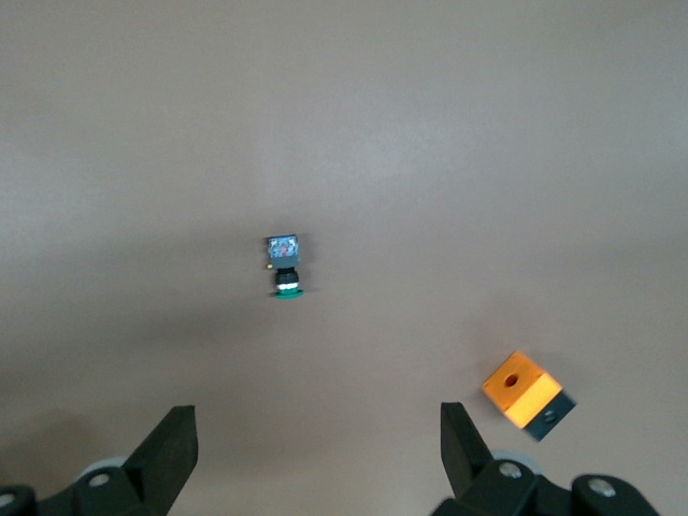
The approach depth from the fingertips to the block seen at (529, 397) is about 0.335 metres.
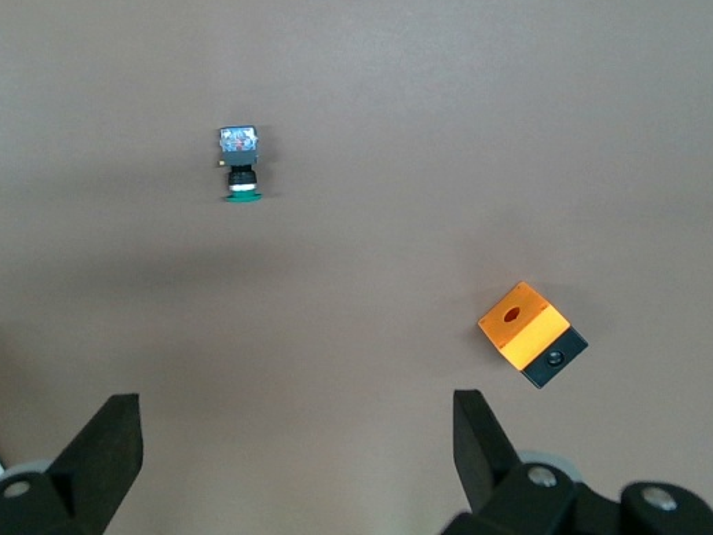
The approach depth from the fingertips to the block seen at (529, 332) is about 0.368 metres.
